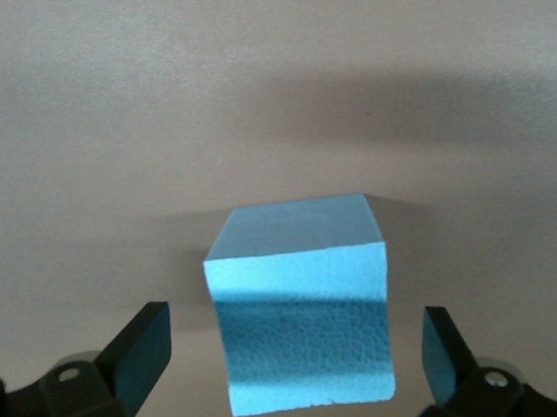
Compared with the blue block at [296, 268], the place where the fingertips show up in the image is lower.
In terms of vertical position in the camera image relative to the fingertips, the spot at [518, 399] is further down.
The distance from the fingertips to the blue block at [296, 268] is 4.3 centimeters.
